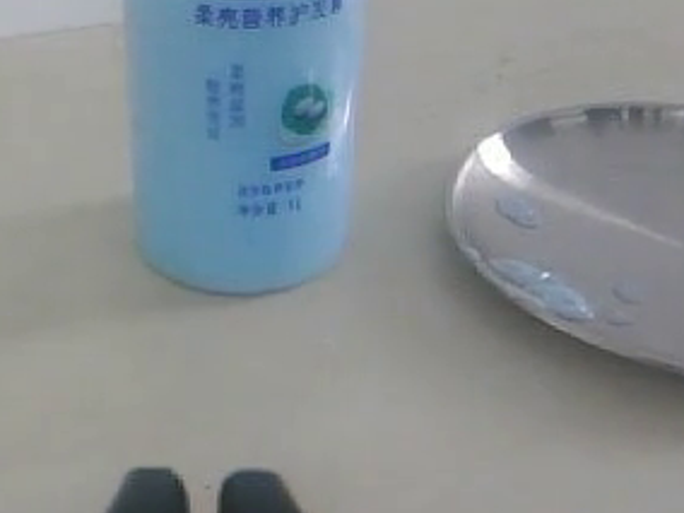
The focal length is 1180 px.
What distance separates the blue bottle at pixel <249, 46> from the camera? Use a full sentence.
The distance between the camera and the blue bottle at pixel <249, 46> comes out to 15.7in.
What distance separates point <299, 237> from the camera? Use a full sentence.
The distance between the camera and point <299, 237> comes out to 17.7in.
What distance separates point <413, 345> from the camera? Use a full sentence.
The distance between the camera and point <413, 345> comes out to 17.2in.
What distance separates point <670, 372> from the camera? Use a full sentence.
The distance between the camera and point <670, 372> comes out to 16.6in.
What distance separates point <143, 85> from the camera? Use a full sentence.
The distance between the camera and point <143, 85> comes out to 16.6in.
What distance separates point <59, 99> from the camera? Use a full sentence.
The distance between the camera and point <59, 99> comes out to 23.3in.
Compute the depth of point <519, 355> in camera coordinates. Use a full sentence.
Along the camera's viewing axis, point <519, 355> is 17.2in out.
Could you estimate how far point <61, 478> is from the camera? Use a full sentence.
The z-distance from the camera to point <61, 478> is 14.6in.
